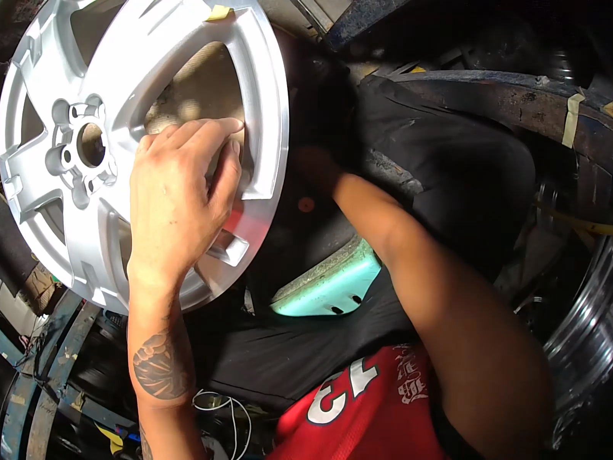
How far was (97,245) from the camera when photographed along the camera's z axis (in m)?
0.208

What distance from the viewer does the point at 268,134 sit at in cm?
17.6

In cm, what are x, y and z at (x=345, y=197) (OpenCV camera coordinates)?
(6.5, -5.3, 38.6)

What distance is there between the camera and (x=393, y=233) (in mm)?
280

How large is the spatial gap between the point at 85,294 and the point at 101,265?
10.3cm

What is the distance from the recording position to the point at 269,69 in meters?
0.144

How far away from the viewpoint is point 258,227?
20.8 centimetres

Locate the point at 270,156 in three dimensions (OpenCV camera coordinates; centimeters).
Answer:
(-2.8, -5.9, 18.2)

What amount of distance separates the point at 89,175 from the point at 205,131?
205 mm

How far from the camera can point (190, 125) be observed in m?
0.159

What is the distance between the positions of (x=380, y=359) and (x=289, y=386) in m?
0.181

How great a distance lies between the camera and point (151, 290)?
0.506 ft

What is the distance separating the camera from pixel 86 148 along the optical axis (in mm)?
196

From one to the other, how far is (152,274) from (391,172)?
742mm

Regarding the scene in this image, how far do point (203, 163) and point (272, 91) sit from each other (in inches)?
2.97

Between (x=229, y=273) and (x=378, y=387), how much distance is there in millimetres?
210

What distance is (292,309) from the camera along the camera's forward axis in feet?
1.427

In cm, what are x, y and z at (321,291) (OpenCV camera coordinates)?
(2.8, 11.1, 41.5)
